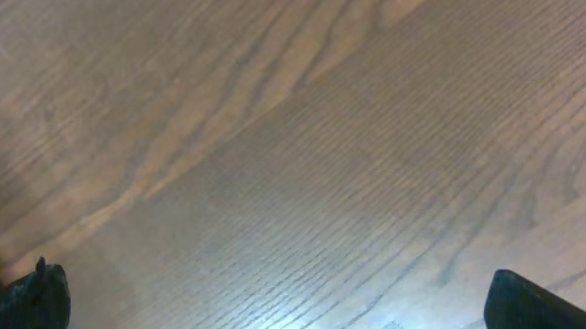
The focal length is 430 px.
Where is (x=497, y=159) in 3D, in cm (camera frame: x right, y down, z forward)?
(14.8, -0.4, 31.2)

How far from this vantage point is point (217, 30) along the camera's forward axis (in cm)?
31.7

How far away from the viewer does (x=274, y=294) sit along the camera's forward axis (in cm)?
32.4

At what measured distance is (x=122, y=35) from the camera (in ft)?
1.054

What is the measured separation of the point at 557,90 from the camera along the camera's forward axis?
30.8 cm

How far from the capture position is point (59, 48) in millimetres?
324

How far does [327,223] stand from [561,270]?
0.170m

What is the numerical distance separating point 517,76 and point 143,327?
33.8cm

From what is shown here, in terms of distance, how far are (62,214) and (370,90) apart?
259mm

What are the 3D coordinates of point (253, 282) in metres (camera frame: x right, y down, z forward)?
(-0.031, 0.089, 0.325)

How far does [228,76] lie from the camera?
12.54 inches

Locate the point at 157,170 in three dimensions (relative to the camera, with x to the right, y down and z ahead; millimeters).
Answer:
(-105, 4, 324)

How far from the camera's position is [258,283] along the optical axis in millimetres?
325

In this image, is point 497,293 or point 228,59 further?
point 228,59

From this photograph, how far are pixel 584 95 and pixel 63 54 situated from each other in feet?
1.285

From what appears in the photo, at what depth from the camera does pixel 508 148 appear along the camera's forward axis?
311mm

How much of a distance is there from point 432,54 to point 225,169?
175 millimetres

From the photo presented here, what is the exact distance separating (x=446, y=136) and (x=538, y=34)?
9.8 centimetres

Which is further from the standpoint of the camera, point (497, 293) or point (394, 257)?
point (394, 257)

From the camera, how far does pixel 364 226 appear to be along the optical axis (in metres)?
0.319
